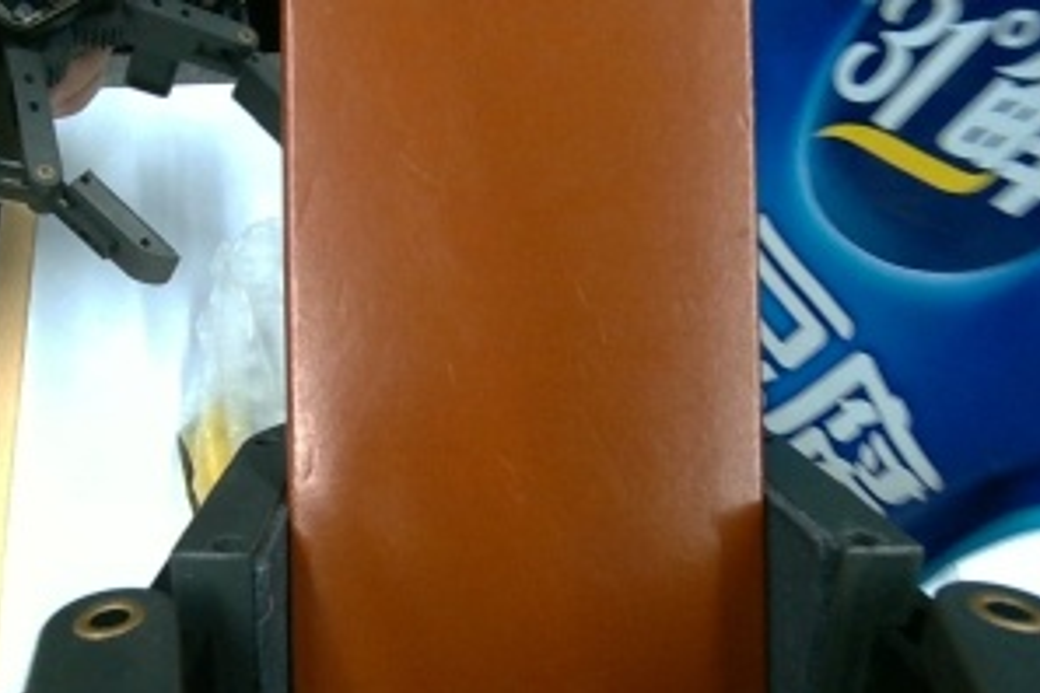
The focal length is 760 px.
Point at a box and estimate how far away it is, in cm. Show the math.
Location: (523, 351)
Edges: (296, 423), (755, 416)
Size in the image = sqrt((755 - 296)^2 + (423 - 416)^2) = 459 px
Physical size: about 4.7 cm
Distance = focal length * physical size / size in the image = 760 * 4.7 / 459 = 7.8 cm
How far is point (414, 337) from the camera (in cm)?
7.8
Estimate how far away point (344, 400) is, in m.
0.078
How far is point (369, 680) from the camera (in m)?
0.078
